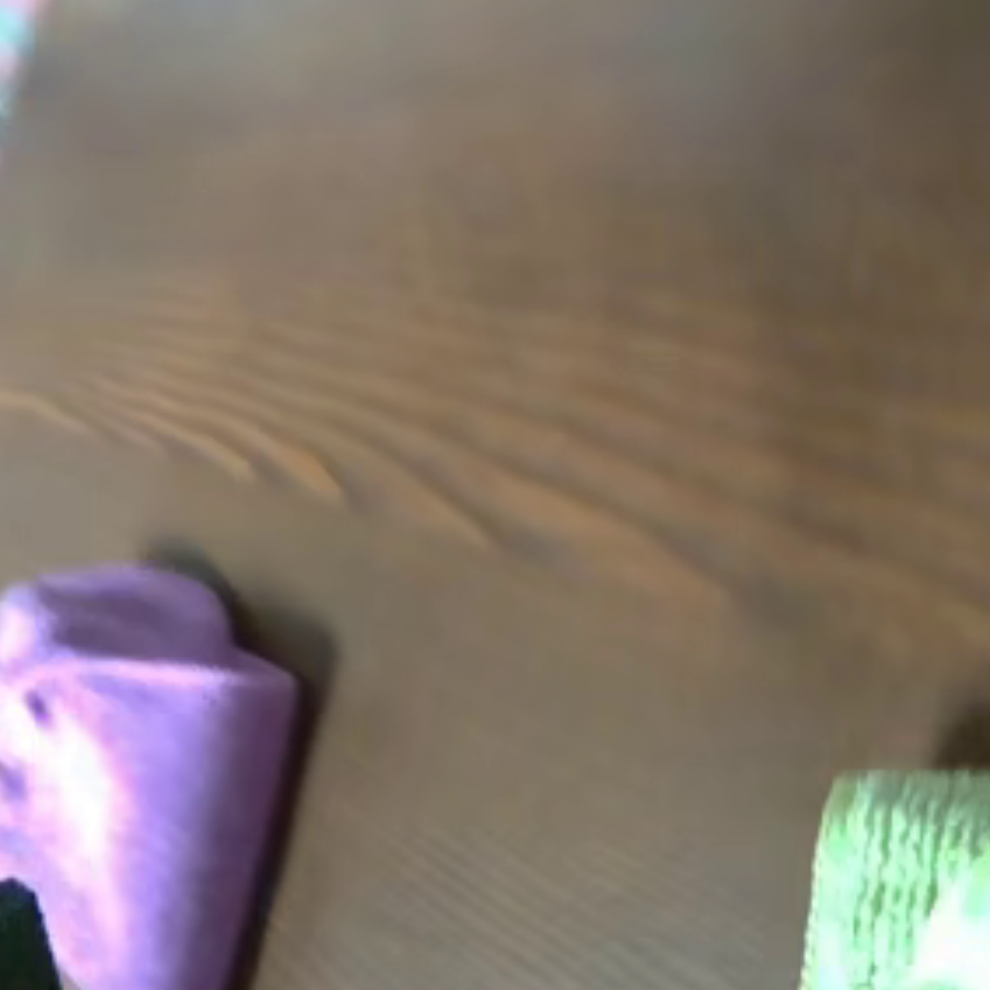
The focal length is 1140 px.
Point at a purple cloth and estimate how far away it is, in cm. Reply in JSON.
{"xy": [124, 715], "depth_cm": 33.9}
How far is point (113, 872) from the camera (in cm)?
34.6
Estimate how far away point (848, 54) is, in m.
0.270
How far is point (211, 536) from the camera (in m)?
0.427
